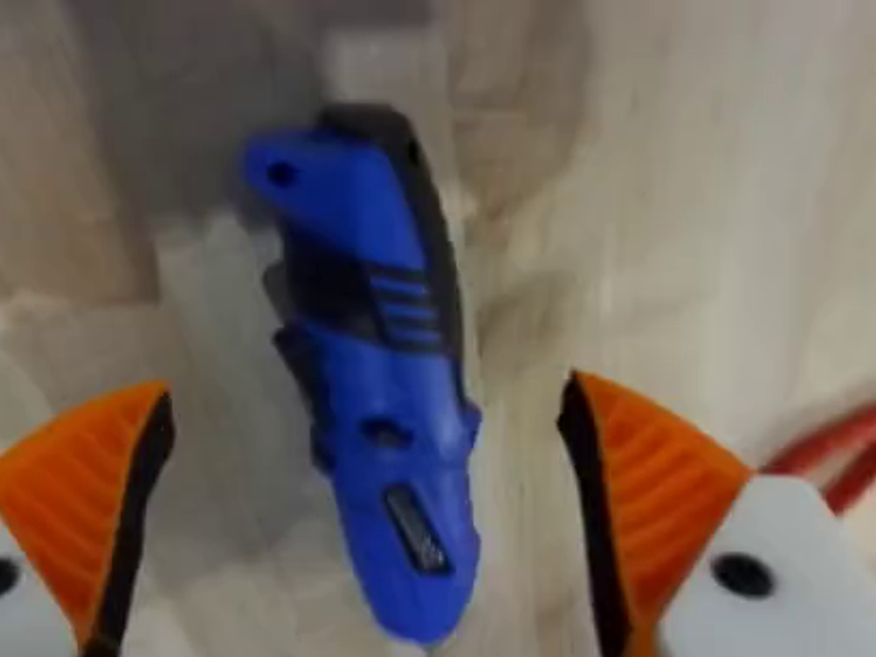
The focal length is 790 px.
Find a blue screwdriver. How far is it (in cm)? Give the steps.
Location: (369, 369)
Edge pixels: (303, 390), (464, 360)
Span in pixels = √((464 − 303)² + (390 − 360)²) = 164 px
Real span ≈ 4.8 cm
Depth = focal length × real span ÷ span in pixels = 790 × 4.8 ÷ 164 = 23.1 cm
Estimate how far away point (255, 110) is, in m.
0.21
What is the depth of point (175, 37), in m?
0.19
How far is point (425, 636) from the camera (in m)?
0.29
